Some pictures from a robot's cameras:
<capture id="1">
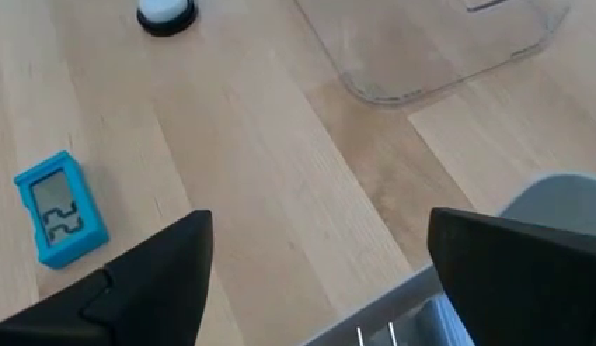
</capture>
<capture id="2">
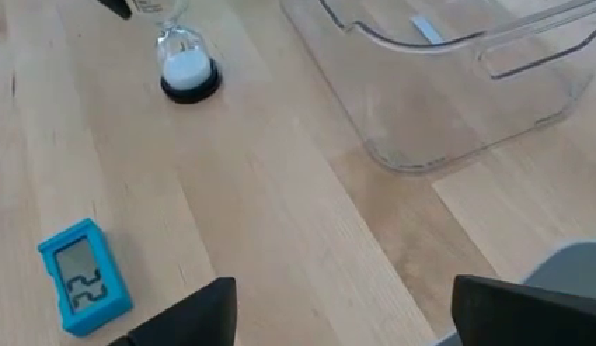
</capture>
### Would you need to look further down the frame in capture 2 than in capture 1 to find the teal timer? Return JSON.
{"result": "yes"}

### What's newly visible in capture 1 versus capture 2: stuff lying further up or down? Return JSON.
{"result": "down"}

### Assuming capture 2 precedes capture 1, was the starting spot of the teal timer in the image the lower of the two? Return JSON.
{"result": "yes"}

